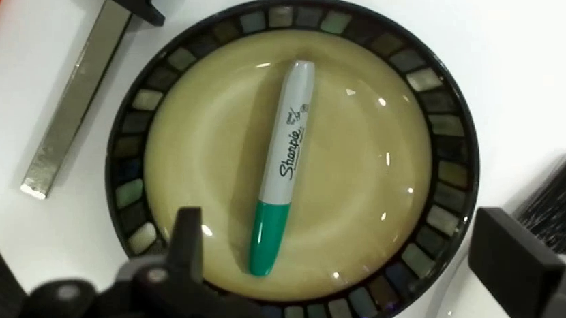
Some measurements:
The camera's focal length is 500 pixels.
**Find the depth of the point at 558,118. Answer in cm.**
33 centimetres

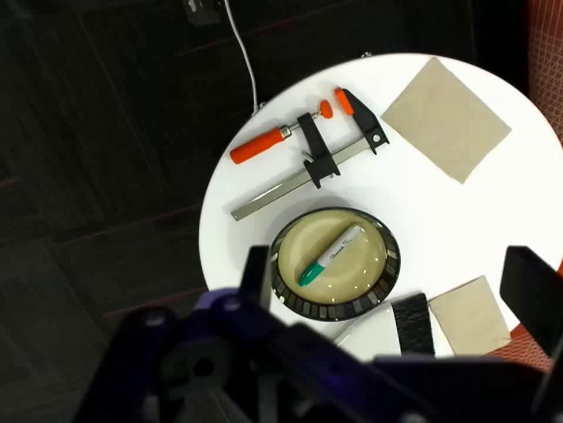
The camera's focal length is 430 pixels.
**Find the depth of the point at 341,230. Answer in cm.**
66 centimetres

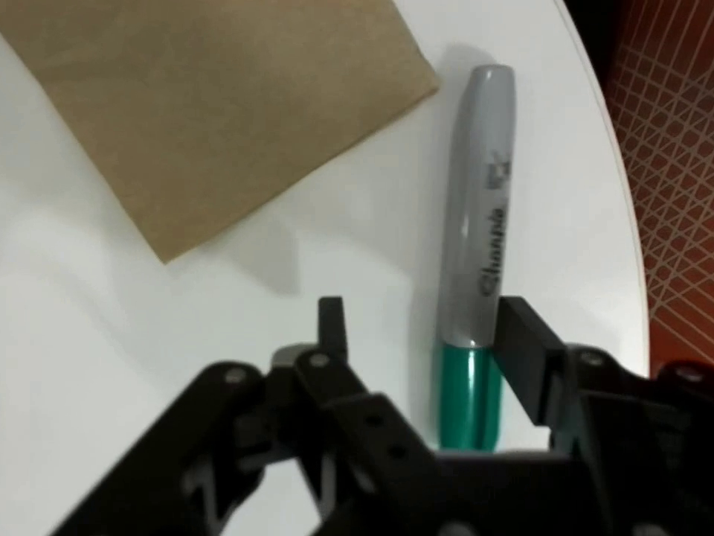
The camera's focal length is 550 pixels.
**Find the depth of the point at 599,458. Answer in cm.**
9 centimetres

